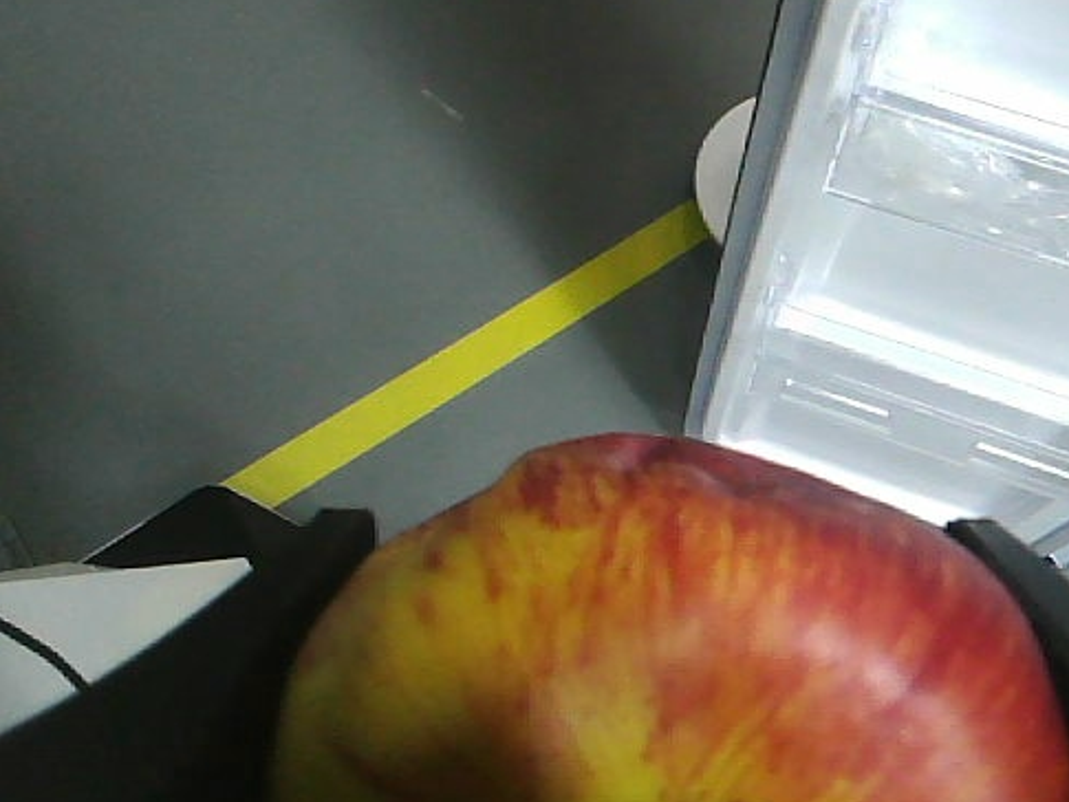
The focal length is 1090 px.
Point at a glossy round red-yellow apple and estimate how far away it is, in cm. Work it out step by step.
Pixel: (671, 659)
Edges: (298, 660), (1041, 660)
Apparent size = 1041 - 298 = 743 px
True size: about 6.1 cm
Depth = focal length * true size / apparent size = 1090 * 6.1 / 743 = 8.9 cm
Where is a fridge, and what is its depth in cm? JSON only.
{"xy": [1032, 329], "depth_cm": 70.7}
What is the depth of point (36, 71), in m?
1.32
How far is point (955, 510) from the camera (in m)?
0.99
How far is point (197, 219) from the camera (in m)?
1.24
